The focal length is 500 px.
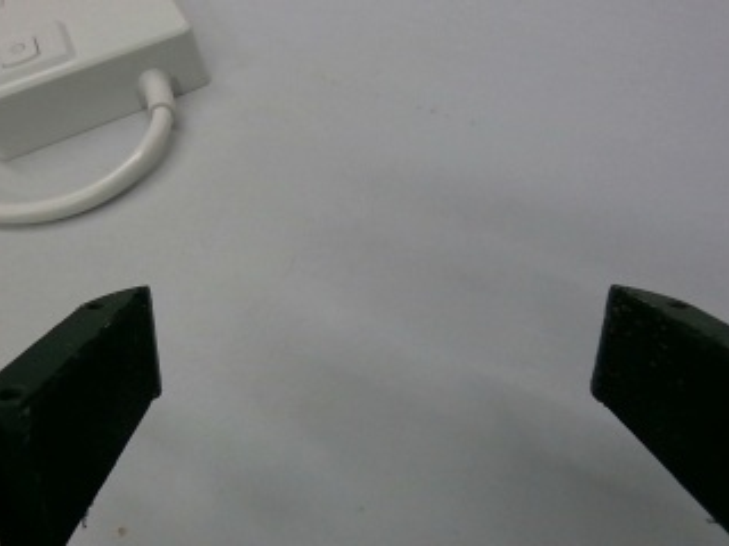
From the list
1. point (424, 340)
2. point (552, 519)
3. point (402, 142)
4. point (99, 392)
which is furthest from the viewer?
point (402, 142)

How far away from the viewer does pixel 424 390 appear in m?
0.128

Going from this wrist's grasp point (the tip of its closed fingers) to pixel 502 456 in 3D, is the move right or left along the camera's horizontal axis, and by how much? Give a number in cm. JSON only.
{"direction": "right", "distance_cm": 3.2}

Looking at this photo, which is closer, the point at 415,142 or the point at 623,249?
the point at 623,249

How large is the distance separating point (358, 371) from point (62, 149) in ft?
0.474

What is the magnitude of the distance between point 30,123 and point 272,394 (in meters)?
0.139

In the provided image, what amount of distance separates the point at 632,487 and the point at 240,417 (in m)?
0.093

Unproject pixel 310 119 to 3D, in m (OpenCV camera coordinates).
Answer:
(-0.020, -0.058, 0.185)

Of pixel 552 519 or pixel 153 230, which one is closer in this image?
pixel 552 519

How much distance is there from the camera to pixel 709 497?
0.250 ft

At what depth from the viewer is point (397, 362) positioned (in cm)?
13.2

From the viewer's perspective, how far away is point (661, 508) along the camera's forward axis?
0.112m

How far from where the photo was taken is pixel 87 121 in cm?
18.3

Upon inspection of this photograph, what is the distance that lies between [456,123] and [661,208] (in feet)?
0.232

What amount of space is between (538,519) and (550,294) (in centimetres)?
5.9

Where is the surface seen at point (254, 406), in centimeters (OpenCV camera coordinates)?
(-2.9, 3.4, 12.6)

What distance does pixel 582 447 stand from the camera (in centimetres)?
12.0

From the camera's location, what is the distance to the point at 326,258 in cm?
15.0

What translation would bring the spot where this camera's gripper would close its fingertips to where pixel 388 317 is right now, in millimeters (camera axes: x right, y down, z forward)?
(6, 4, 26)

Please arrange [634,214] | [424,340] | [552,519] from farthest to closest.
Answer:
[634,214] > [424,340] > [552,519]

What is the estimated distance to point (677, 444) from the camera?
0.081m

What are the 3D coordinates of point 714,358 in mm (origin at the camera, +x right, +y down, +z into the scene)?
(50, 12, 74)

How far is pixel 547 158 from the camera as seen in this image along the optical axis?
171 mm

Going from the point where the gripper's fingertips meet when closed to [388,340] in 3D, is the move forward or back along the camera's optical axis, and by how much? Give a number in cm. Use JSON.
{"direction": "forward", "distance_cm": 2.3}

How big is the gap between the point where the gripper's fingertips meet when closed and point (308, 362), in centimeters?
3.0

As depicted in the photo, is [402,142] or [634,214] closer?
[634,214]

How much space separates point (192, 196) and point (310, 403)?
0.277 ft
